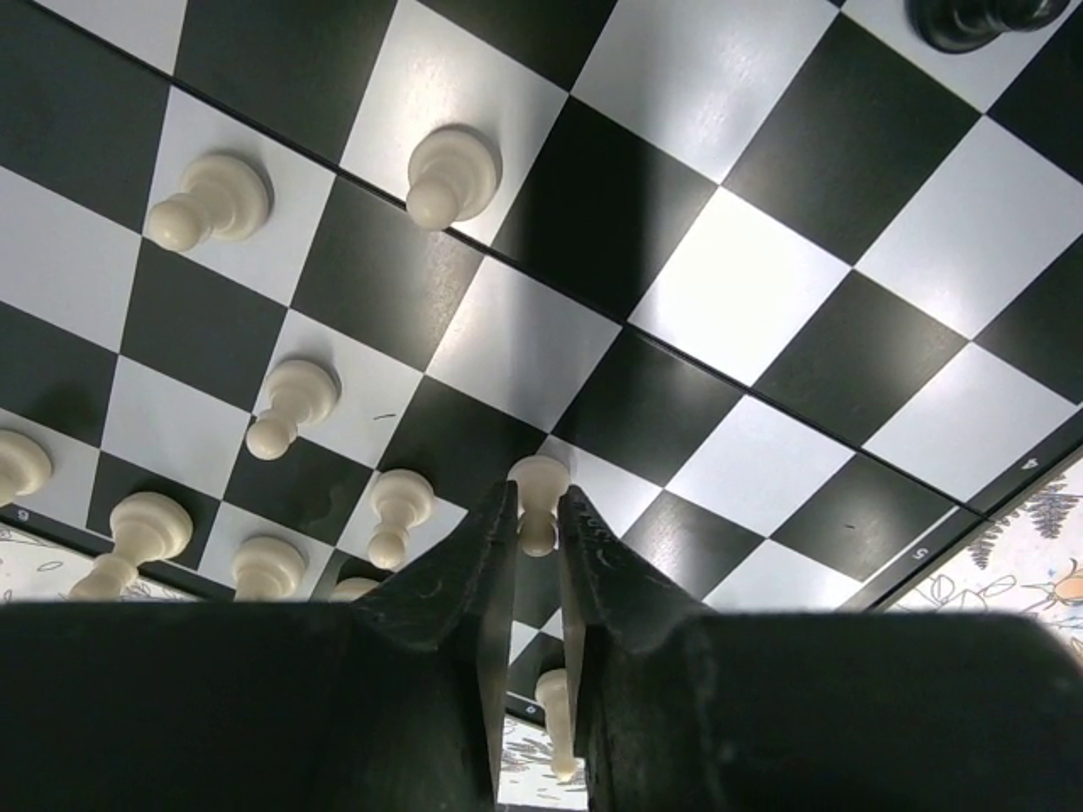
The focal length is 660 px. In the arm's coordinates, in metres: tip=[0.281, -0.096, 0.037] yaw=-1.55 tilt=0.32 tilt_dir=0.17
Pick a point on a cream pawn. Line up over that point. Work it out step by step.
Cream pawn: pixel (538, 481)
Where the gripper would land: (535, 497)
Offset right in the picture ~ 0.001 m
Offset up in the picture ~ 0.002 m
Picture right, in the arm's axes = (cos(yaw), sin(yaw)) = (cos(-1.55), sin(-1.55)) = (0.021, -1.000)
Picture up, in the arm's axes = (-sin(yaw), cos(yaw)) = (1.000, 0.021)
Move = offset right * picture right + offset up * picture up = 0.001 * (0.021, -1.000) + 0.002 * (1.000, 0.021) = (0.002, -0.001) m
New position = tip + move = (0.281, -0.096) + (0.002, -0.001) = (0.283, -0.097) m
Length of the move = sqrt(0.002**2 + (-0.001)**2) = 0.002 m
Lined up before the move (within 0.02 m)? 0.002 < 0.02, so yes
